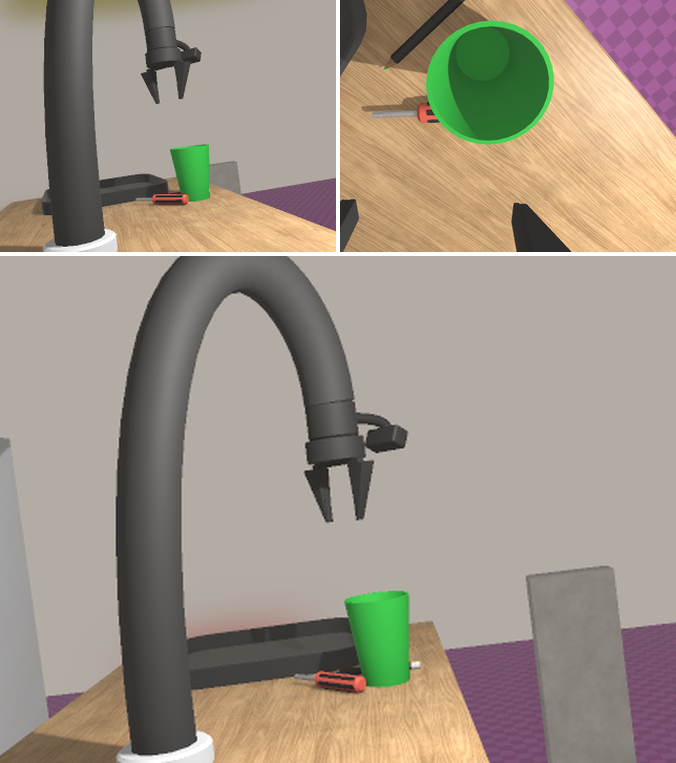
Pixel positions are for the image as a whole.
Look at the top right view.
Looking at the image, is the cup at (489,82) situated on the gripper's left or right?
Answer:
right
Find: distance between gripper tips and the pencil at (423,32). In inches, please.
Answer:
7.6 inches
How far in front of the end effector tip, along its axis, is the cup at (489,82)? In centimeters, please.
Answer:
18.8 centimeters
